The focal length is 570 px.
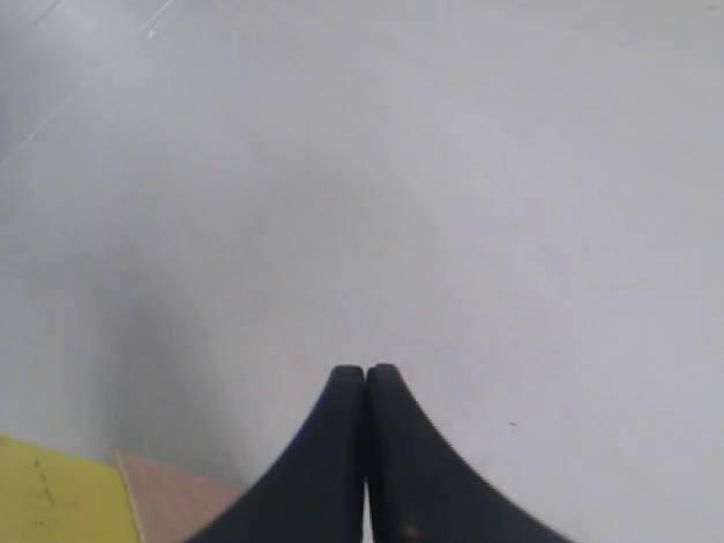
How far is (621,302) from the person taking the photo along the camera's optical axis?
220 mm

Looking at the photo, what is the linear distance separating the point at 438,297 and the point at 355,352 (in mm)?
48

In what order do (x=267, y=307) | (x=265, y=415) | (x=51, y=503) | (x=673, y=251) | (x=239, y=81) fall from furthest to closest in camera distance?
(x=239, y=81) > (x=267, y=307) > (x=265, y=415) > (x=673, y=251) > (x=51, y=503)

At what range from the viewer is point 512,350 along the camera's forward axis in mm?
233

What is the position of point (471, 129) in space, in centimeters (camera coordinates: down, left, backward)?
(-7.6, -5.9, -30.5)

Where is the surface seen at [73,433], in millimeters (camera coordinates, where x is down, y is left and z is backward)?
(100, 178, -357)

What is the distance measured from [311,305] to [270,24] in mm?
311

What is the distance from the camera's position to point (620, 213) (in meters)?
0.238

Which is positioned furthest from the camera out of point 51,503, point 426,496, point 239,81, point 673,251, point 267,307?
point 239,81

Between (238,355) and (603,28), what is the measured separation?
259mm

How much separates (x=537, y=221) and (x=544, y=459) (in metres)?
0.103

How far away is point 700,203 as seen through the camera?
8.78 inches

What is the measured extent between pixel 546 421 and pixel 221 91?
390mm

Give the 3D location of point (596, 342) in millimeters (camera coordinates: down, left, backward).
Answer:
(27, -88, -218)

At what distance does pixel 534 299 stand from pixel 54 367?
337 millimetres

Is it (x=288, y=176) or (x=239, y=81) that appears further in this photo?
(x=239, y=81)

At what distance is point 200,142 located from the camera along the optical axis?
0.458 metres

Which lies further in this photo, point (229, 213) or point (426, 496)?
point (229, 213)

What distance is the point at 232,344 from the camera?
320 mm

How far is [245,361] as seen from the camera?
1.016ft

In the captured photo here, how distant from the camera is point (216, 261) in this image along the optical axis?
367mm

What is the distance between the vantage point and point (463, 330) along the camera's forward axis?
0.249m

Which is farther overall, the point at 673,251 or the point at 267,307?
the point at 267,307
